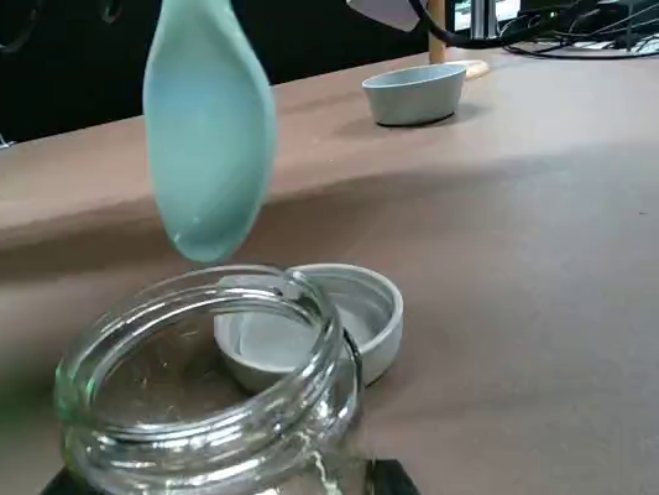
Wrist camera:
Question: How far is the fingertip position from the pale green IKEA spoon at (x=207, y=136)?
Answer: 0.142 metres.

